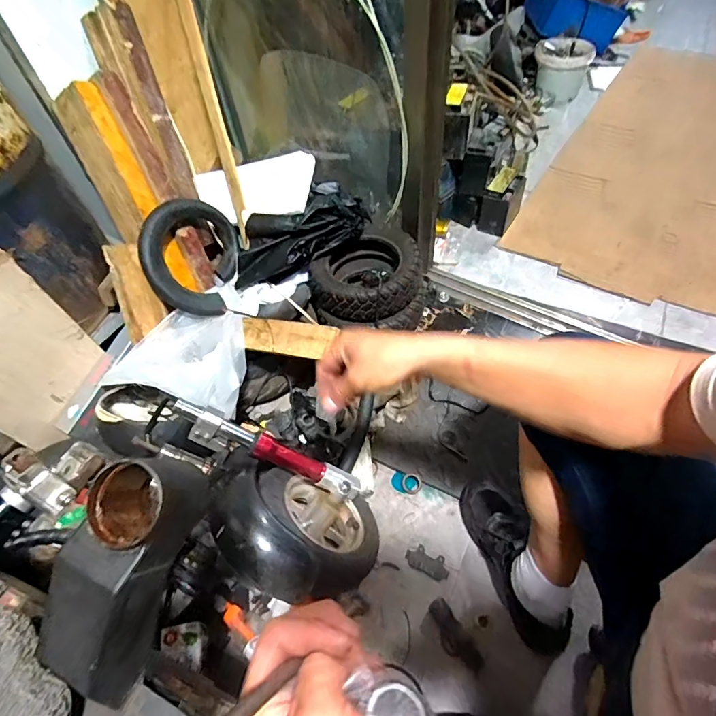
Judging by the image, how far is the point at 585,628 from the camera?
716mm

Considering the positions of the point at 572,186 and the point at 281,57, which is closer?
the point at 281,57

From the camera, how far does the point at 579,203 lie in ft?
4.119

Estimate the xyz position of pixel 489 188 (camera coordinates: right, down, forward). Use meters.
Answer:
(0.356, -0.459, 1.156)

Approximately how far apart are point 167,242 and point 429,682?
97.0 centimetres

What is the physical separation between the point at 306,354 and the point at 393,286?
238 mm

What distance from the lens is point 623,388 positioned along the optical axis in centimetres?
38.9

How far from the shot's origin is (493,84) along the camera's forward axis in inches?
60.87

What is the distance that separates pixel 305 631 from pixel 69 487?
0.419 m

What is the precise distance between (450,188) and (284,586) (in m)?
1.082

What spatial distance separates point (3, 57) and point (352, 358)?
37.77 inches

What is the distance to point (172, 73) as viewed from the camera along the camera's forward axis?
0.987 meters

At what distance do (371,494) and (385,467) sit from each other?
72mm

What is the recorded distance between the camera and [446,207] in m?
1.283

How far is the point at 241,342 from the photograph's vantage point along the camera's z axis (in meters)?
0.911

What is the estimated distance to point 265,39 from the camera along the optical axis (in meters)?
1.084

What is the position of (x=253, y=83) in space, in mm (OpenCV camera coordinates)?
(-303, -796, 1240)

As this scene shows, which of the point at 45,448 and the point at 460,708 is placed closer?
the point at 460,708

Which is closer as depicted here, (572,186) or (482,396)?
(482,396)

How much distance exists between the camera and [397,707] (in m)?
0.259

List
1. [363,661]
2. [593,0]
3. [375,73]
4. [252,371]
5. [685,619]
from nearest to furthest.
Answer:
[363,661] < [685,619] < [252,371] < [375,73] < [593,0]

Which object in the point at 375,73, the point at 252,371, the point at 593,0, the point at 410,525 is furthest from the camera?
the point at 593,0

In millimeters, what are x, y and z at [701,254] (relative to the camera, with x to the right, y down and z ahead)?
(906, -274, 1128)
